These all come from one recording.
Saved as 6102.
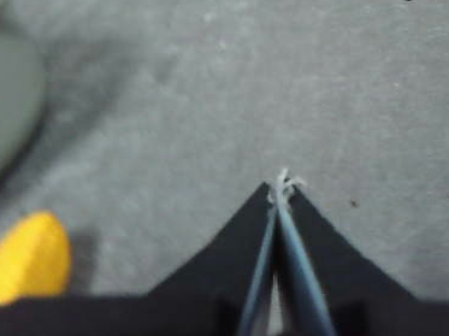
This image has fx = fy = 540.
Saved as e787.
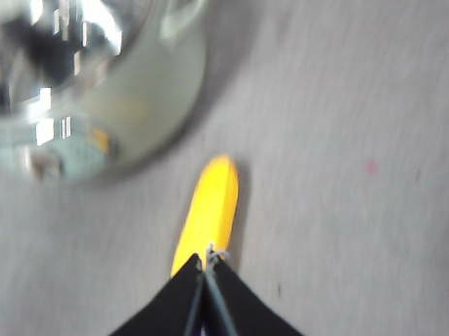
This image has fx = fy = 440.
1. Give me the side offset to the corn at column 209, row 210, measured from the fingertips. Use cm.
right 0.1
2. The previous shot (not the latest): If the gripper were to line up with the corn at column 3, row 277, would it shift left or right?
left
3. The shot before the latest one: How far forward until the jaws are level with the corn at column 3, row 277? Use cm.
7.8
